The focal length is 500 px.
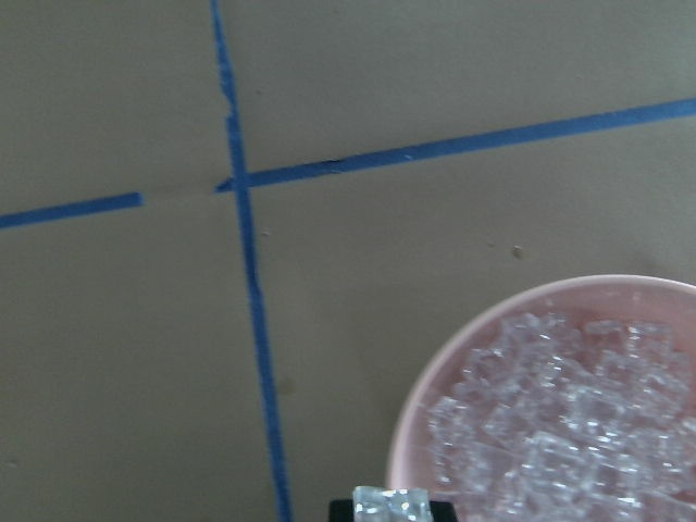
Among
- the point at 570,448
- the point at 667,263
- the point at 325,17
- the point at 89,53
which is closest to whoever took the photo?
the point at 570,448

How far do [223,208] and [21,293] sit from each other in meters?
0.177

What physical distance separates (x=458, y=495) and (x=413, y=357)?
0.287 ft

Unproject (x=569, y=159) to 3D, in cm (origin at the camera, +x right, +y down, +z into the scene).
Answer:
(14.3, -6.5, 32.8)

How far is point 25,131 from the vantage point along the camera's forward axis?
1.300 ft

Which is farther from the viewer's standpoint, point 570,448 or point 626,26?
point 626,26

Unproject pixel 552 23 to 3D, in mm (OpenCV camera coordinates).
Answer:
(135, -157, 333)

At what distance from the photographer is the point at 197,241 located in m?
0.367

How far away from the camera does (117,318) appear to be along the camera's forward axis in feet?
1.228

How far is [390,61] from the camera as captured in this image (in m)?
0.350

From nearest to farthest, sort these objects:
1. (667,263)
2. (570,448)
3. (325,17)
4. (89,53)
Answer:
1. (570,448)
2. (667,263)
3. (325,17)
4. (89,53)

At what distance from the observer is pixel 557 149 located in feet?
1.079

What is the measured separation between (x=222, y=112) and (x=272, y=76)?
0.045 m

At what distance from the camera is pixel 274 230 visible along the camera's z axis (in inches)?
14.09

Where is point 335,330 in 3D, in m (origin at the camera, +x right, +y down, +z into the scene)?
(-0.010, 0.049, 0.347)

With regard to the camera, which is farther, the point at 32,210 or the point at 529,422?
the point at 32,210

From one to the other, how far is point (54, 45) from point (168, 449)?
325mm

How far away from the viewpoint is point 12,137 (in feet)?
1.306

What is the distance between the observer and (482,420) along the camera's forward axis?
0.290m

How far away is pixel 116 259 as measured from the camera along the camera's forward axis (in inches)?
14.83

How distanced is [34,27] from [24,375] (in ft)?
0.904

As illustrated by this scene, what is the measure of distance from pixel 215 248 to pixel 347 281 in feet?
0.326
